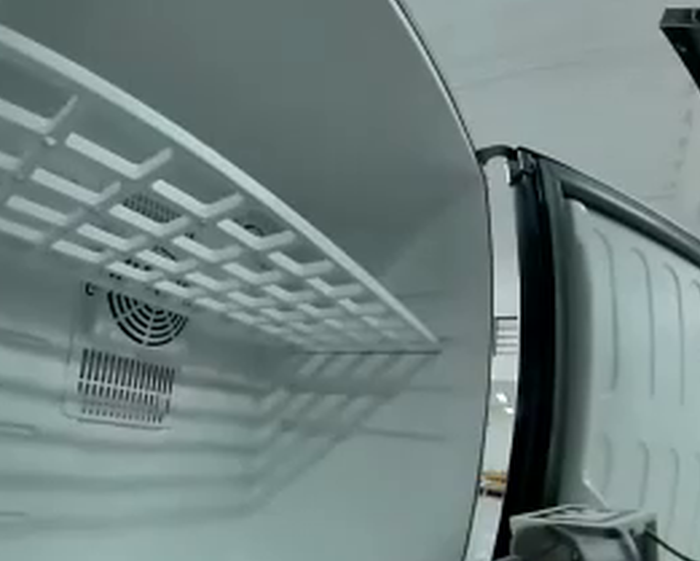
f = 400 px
(1) If I'm looking through this camera, how far away is the point at column 229, row 283?
[A] 24 centimeters
[B] 8 centimeters
[C] 14 centimeters
Solution: A
(2) Measure the point at column 470, row 283 to the point at column 140, row 304, straight line.
[A] 42 centimeters
[B] 27 centimeters
Solution: B
(3) Need depth of the point at column 226, row 199 from the camera.
[A] 10 centimeters
[B] 16 centimeters
[C] 26 centimeters
Solution: B
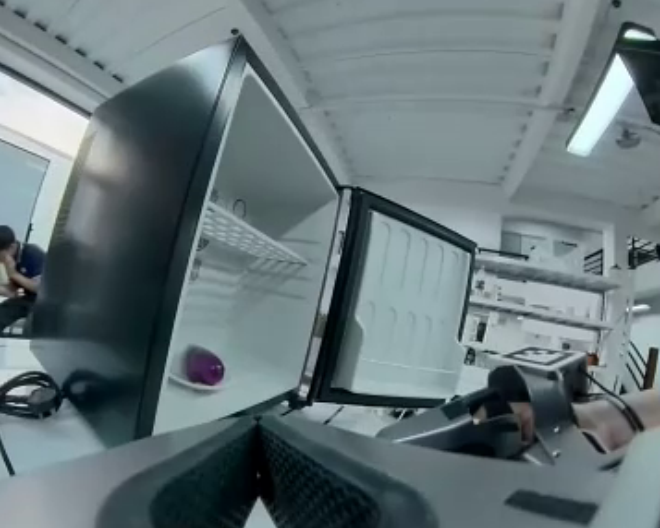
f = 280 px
(4) If I'm looking through this camera, how far away is the point at column 124, row 372?
[A] 11 centimeters
[B] 20 centimeters
Solution: B
(5) Measure the point at column 135, row 333 to the point at column 139, row 274, straight line.
[A] 25 centimeters
[B] 3 centimeters
[C] 12 centimeters
[D] 6 centimeters
Solution: D
(6) Need depth of the point at column 15, row 349 from the camera.
[A] 59 centimeters
[B] 27 centimeters
[C] 40 centimeters
[D] 19 centimeters
Solution: B
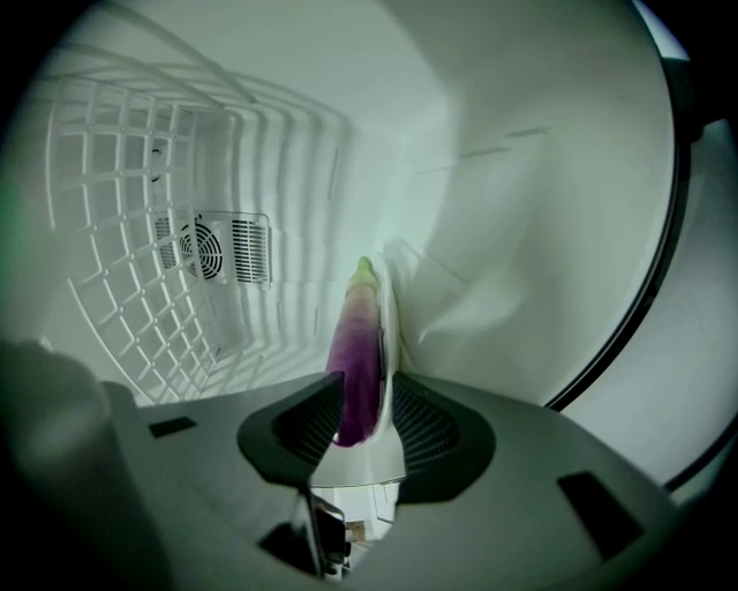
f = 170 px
(7) If I'm looking through this camera, how far away is the point at column 310, row 240?
[A] 21 centimeters
[B] 10 centimeters
[C] 43 centimeters
Solution: A
(8) Measure the point at column 273, row 371 to the point at column 280, row 232, straight line.
[A] 4 centimeters
[B] 7 centimeters
[C] 13 centimeters
[D] 22 centimeters
Solution: D
(9) Need depth of the point at column 220, row 217 from the camera.
[A] 33 centimeters
[B] 17 centimeters
Solution: B
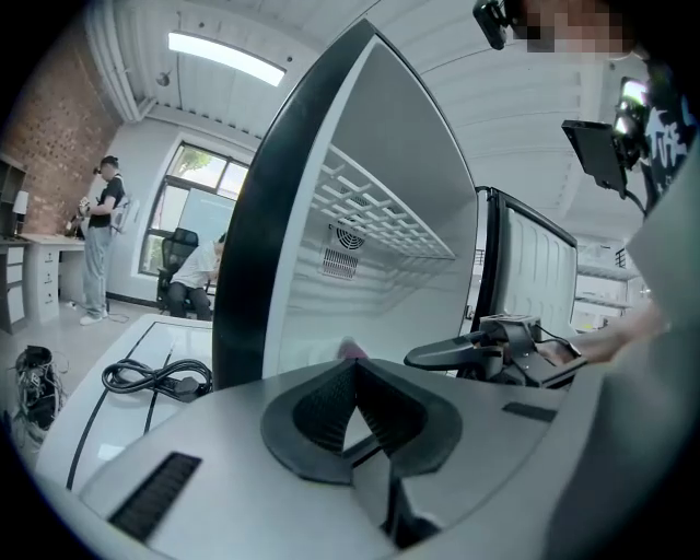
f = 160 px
(10) If I'm looking through this camera, how far away is the point at column 459, row 154?
[A] 88 centimeters
[B] 44 centimeters
[C] 178 centimeters
[D] 22 centimeters
Solution: D
(11) Measure the point at column 263, row 368 to the point at column 340, row 276, straight line.
[A] 72 centimeters
[B] 29 centimeters
[C] 46 centimeters
Solution: B
(12) Need depth of the point at column 448, row 291 from the camera.
[A] 34 centimeters
[B] 22 centimeters
Solution: A
